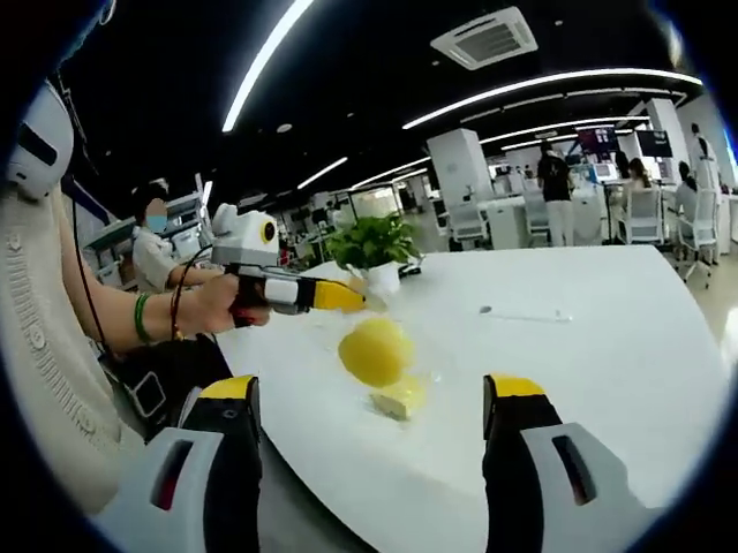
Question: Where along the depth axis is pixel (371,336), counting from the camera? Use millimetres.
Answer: 234 mm

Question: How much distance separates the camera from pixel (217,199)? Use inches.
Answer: 176.7 in

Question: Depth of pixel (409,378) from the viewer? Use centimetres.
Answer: 41.1 cm

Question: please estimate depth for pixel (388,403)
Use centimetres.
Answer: 37.9 cm

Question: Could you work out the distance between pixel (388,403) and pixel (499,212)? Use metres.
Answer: 3.168 m

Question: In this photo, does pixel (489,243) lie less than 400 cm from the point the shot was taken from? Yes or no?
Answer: yes

